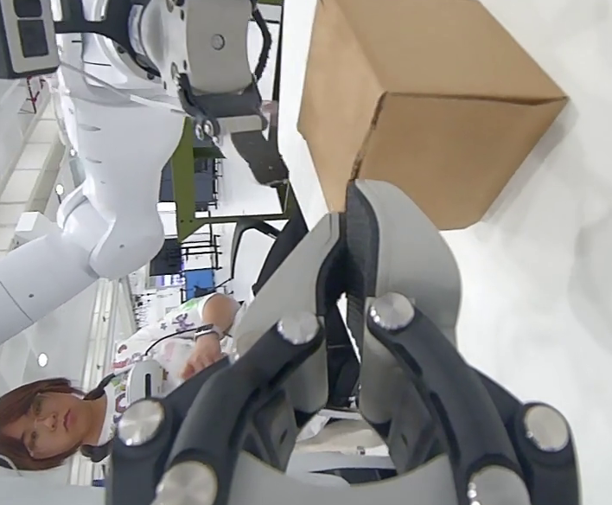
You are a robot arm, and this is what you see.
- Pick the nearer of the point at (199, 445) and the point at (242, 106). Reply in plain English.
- The closer one is the point at (199, 445).
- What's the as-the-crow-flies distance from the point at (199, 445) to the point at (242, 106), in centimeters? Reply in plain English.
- The distance is about 19.9 cm.
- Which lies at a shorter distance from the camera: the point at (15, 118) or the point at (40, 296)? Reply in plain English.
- The point at (40, 296) is closer.
